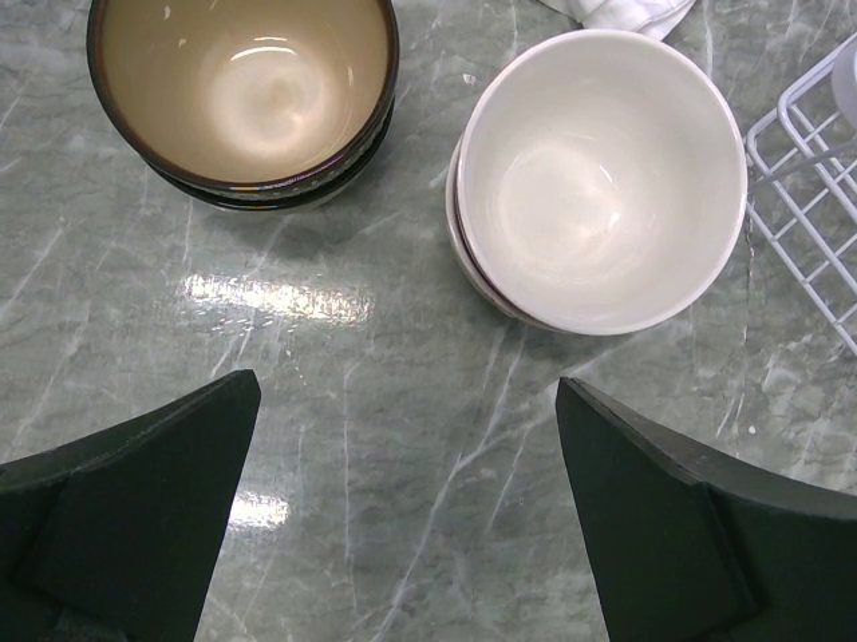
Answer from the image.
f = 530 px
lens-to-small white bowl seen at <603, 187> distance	0.251 m.
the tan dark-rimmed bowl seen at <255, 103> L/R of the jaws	Left.
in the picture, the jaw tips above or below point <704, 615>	Above.
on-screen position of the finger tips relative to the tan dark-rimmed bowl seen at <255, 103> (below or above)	Below.
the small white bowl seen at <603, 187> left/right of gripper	Right.
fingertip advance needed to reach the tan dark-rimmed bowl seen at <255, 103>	0.148 m.
